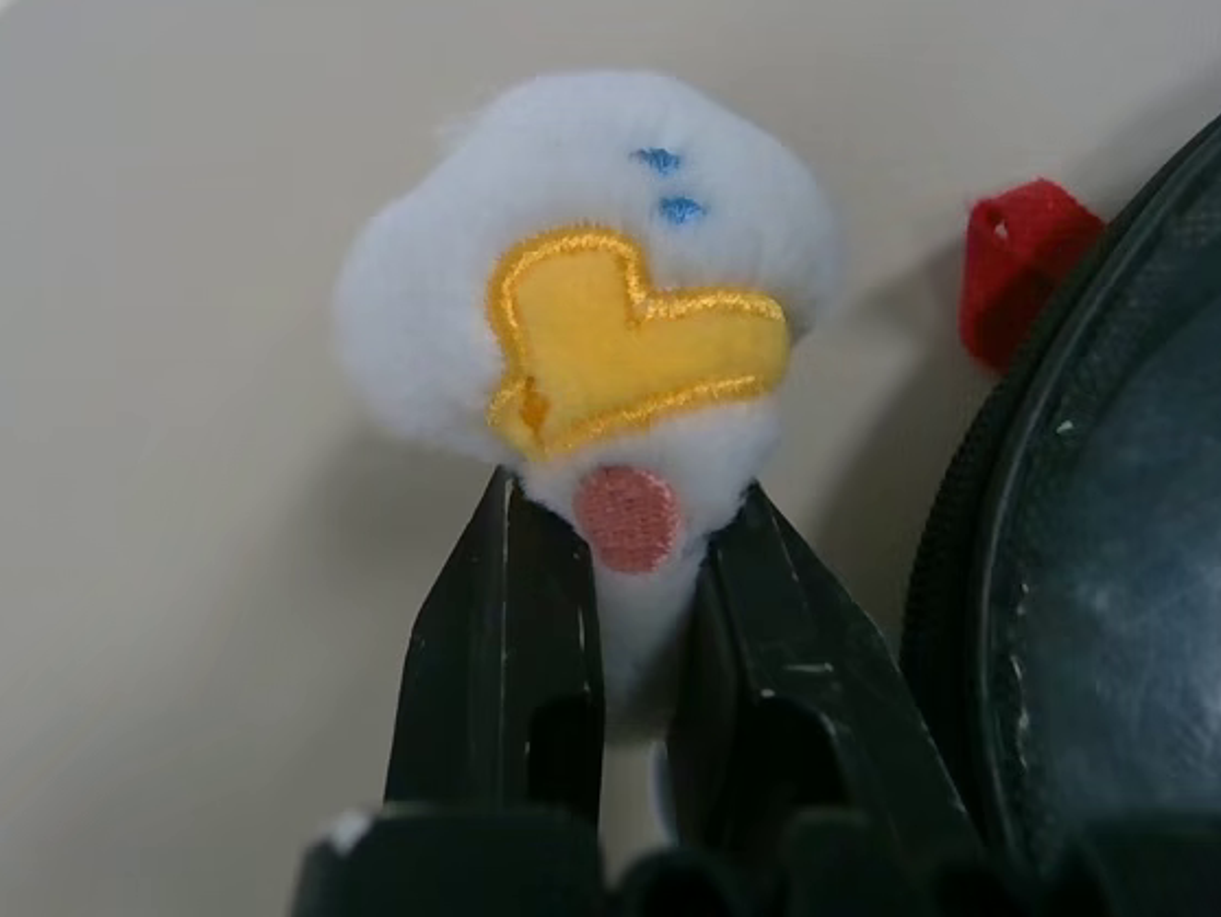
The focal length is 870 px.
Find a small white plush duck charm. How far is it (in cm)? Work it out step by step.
Position in the image: (580, 261)
Edges: (338, 288), (766, 457)
Apparent size = √((766 - 338)² + (457 - 288)²) = 460 px
Real size ≈ 4.3 cm
Distance = focal length × real size / apparent size = 870 × 4.3 / 460 = 8.1 cm
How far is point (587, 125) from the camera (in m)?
0.081
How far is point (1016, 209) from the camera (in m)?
0.109
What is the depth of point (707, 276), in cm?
7.7
